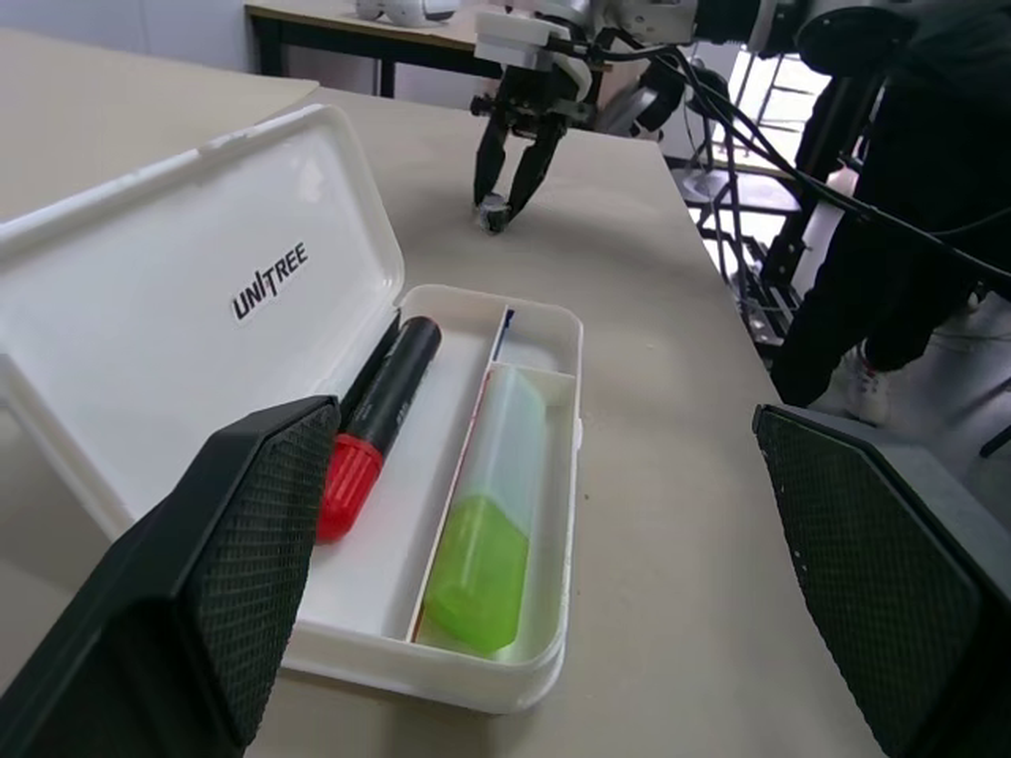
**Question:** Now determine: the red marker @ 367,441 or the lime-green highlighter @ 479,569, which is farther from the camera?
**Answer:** red marker

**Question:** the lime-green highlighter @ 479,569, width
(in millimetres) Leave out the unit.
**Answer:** 24

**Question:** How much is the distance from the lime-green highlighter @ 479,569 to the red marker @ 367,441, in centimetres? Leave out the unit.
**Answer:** 6.1

